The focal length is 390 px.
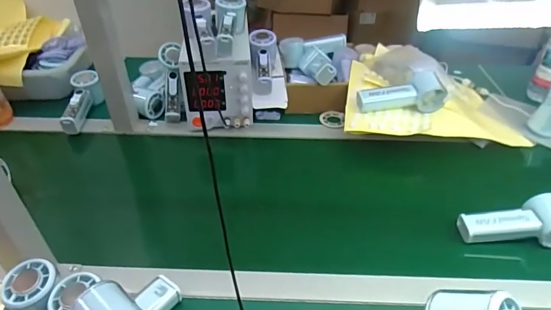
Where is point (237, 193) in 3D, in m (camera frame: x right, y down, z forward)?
(-0.082, 0.084, 0.841)

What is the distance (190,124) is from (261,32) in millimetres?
251

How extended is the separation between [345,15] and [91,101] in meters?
2.24

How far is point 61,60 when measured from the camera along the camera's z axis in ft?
2.81

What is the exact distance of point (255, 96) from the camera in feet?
2.50

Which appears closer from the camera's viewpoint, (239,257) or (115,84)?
(115,84)

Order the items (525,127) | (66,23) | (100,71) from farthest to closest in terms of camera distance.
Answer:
(66,23) > (525,127) > (100,71)

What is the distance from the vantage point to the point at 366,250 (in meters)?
0.87

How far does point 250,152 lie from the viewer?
2.730 feet

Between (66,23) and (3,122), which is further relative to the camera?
(66,23)

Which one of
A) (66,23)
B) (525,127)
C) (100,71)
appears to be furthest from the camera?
(66,23)

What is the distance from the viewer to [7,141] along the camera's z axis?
82.3 cm

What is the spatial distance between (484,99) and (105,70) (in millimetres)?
807

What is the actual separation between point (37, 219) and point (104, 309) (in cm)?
66.9

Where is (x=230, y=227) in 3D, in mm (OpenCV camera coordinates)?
(-98, 160, 849)

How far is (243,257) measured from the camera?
0.86m

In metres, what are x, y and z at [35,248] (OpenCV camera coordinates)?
(-0.292, 0.114, 0.471)

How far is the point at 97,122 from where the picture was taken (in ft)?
2.61

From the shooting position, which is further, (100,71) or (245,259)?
(245,259)

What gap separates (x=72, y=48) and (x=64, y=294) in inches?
25.43

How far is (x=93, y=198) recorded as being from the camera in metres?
0.98

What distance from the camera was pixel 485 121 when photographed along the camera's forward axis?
75.1 centimetres

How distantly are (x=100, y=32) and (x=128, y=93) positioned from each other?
0.422ft
